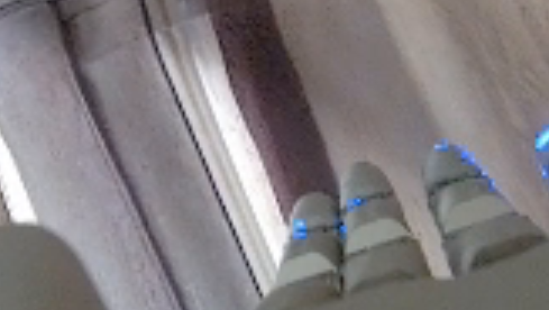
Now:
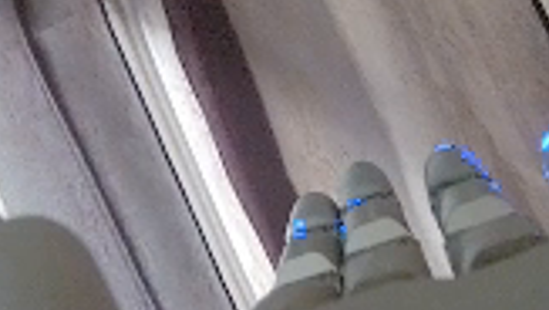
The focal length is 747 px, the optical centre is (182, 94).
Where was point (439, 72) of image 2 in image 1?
[517, 115]
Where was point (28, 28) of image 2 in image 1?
[75, 60]
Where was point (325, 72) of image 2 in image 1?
[391, 112]
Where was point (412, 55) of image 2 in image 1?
[487, 96]
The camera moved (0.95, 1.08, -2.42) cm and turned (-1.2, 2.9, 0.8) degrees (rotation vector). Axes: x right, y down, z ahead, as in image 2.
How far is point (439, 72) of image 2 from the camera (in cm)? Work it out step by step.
Same point in image 1: (517, 115)
Lens distortion: small
Without the rotation = (517, 115) rotated by (1.2, -2.9, -0.8) degrees = (473, 95)
Shift in x = 473 - 439 = 34 px
Pixels from centre = 473 - 182 = 291 px
Depth = (focal length * move right - pixels from centre * move ahead) / shift = (747 * 0.95 - 291 * (-2.42)) / 34 = (709.65 - (-704.22)) / 34 = 1413.87 / 34 = 41.6 cm
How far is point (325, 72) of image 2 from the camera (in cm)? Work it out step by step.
Same point in image 1: (391, 112)
Lens distortion: small
Without the rotation = (391, 112) rotated by (1.2, -2.9, -0.8) degrees = (351, 94)
Shift in x = 351 - 325 = 26 px
Pixels from centre = 351 - 182 = 169 px
Depth = (focal length * move right - pixels from centre * move ahead) / shift = (747 * 0.95 - 169 * (-2.42)) / 26 = (709.65 - (-408.98)) / 26 = 1118.63 / 26 = 43.0 cm
